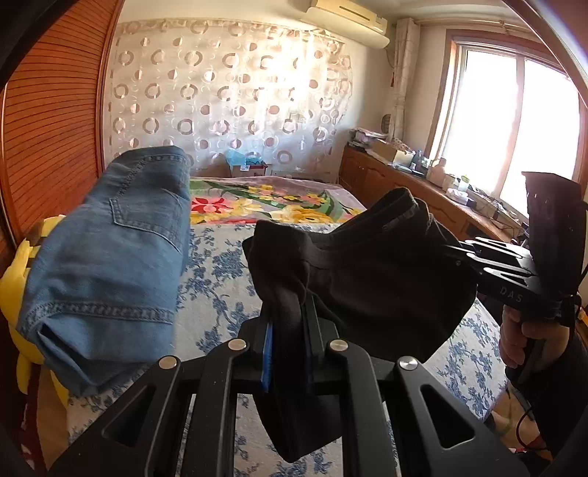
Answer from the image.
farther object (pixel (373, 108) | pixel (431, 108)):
pixel (373, 108)
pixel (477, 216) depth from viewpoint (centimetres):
109
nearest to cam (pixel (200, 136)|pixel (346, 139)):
pixel (200, 136)
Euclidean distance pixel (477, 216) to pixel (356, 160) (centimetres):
125
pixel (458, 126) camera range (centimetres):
135
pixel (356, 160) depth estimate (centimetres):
200
